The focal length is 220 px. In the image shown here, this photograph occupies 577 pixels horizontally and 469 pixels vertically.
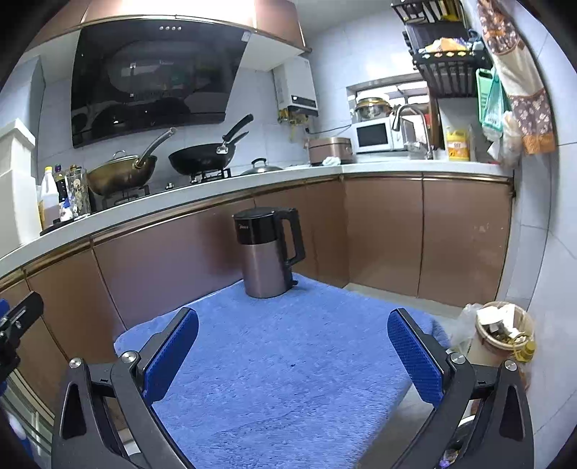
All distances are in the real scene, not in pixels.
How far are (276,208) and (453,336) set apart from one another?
0.957 metres

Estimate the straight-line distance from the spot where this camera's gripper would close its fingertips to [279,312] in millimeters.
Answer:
443

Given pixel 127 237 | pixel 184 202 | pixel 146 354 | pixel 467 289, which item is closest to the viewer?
pixel 146 354

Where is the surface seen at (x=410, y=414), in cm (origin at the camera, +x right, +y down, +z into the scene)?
(42.3, 60.7, 53.7)

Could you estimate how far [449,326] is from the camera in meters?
0.879

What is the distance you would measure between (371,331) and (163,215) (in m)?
0.611

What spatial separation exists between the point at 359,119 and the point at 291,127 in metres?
0.541

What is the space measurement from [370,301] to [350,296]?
59mm

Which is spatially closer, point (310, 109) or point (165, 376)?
point (165, 376)

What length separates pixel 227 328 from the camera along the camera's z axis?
0.500m

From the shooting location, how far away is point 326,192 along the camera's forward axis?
109.0 cm

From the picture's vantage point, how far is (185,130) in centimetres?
104.2

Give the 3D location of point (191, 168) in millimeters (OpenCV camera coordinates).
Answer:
(-443, -335, 858)

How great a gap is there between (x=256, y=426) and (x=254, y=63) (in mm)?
1802

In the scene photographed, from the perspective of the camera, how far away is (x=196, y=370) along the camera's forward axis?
364 millimetres

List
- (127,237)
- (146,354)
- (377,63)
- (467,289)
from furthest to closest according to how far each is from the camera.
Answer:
(377,63)
(467,289)
(127,237)
(146,354)

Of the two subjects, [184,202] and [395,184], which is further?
[395,184]

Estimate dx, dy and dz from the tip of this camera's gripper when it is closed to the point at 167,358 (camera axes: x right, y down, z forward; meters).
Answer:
(-0.055, 0.012, -0.054)

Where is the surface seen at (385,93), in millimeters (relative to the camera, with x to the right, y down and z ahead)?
(726, -1186, 1332)

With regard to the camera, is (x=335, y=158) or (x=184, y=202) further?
(x=335, y=158)

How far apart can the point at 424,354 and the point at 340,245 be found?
1.179m

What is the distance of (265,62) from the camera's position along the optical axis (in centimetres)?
117.5

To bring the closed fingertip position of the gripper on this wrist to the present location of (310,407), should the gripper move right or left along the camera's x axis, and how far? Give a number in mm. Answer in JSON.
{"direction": "right", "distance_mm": 25}

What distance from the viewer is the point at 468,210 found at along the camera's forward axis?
29.73 inches

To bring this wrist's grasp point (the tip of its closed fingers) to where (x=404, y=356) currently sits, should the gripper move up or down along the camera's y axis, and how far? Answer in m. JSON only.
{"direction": "down", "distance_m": 0.018}

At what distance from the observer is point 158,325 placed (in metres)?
0.514

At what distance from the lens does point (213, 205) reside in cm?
66.8
